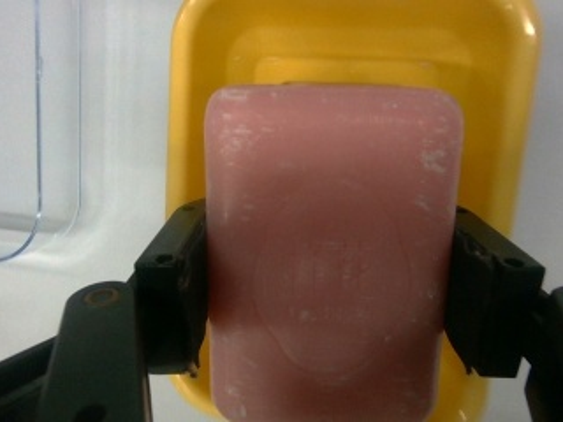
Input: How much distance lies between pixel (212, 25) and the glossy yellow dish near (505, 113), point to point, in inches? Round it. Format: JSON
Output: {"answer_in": 3}
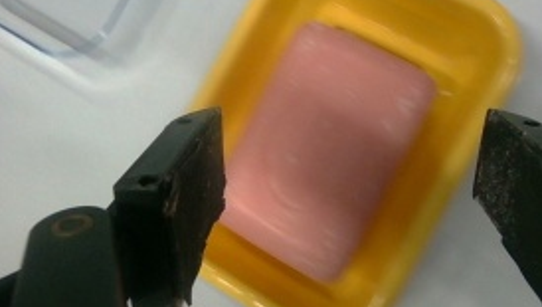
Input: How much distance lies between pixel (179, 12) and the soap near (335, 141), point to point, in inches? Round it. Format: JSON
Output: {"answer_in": 4}
